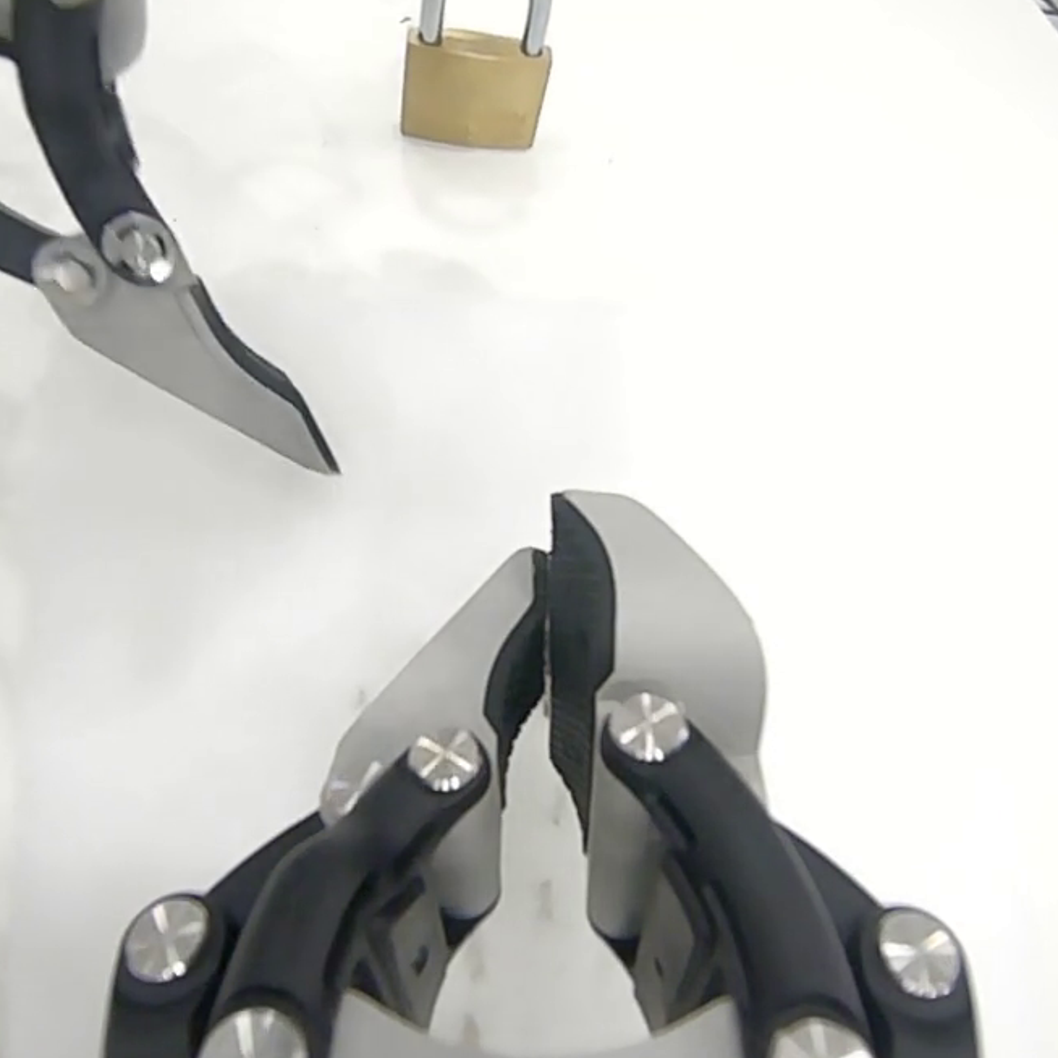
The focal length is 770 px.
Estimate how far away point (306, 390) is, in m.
0.21
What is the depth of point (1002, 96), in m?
0.34
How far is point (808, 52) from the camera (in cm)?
32.0
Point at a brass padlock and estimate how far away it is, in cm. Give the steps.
Location: (474, 88)
Edges: (409, 29), (546, 45)
Span in the image = √((546 - 409)² + (45 - 29)²) = 138 px
Actual span ≈ 4.2 cm
Depth = focal length · actual span / span in the image = 770 · 4.2 / 138 = 23.4 cm
